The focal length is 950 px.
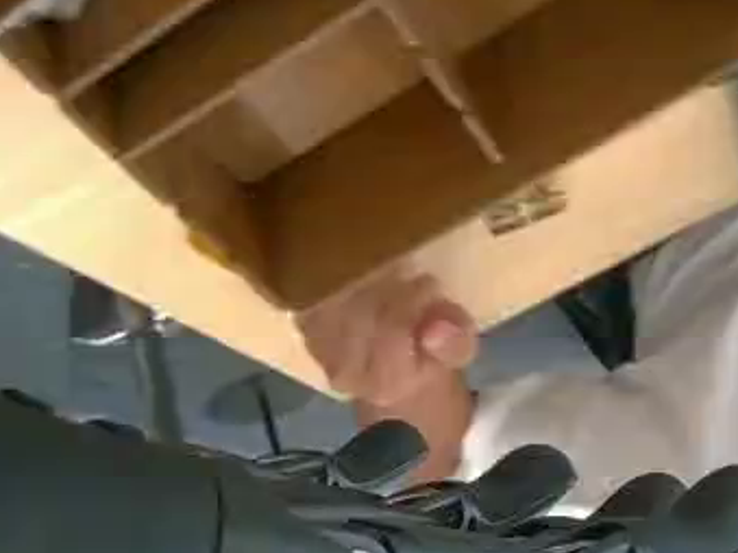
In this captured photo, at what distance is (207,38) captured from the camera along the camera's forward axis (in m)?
0.313

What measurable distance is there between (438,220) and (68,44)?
0.430 feet

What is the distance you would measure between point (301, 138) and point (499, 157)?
0.086 m

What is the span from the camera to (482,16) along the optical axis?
34.5 centimetres

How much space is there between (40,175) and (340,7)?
0.234m

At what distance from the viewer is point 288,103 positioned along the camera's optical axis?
0.358 m

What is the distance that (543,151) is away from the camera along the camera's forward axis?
1.056ft

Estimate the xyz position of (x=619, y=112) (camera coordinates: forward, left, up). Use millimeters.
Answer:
(313, -86, 56)

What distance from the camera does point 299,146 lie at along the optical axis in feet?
1.229

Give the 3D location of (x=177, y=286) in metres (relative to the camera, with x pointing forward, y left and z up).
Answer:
(0.578, 0.110, -0.006)

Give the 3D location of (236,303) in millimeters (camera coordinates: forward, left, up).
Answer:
(613, 81, -17)

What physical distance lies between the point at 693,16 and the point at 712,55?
0.019 metres

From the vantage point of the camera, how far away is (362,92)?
1.182ft

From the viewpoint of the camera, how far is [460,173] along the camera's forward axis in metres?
0.337

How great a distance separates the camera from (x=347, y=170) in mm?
364

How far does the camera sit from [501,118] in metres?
0.335

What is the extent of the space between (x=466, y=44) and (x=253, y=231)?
4.21 inches
